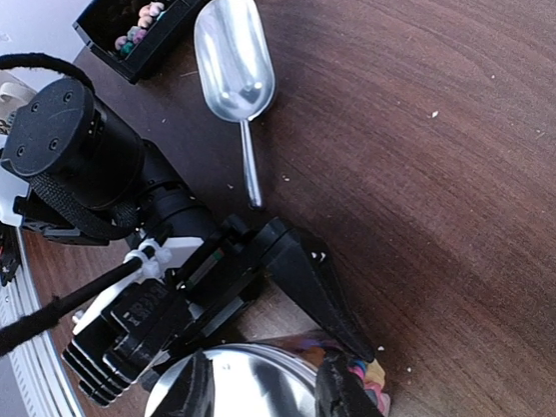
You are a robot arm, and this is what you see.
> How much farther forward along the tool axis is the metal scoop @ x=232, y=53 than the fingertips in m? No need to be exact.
around 0.21 meters
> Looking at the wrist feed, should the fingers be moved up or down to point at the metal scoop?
up
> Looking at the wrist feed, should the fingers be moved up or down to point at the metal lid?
down
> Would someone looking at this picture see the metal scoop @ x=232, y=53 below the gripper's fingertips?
no
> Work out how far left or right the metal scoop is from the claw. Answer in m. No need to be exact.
left by 0.02 meters
